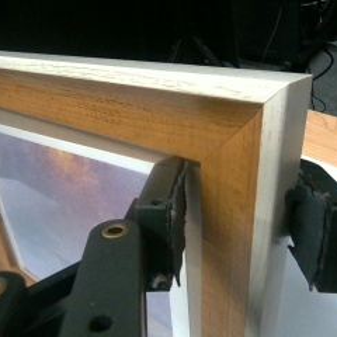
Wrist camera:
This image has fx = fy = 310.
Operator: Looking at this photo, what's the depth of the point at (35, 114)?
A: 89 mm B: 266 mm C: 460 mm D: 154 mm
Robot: D
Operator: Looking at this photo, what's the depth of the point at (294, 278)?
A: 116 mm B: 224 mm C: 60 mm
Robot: B
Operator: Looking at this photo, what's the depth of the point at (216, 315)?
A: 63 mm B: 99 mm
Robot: B
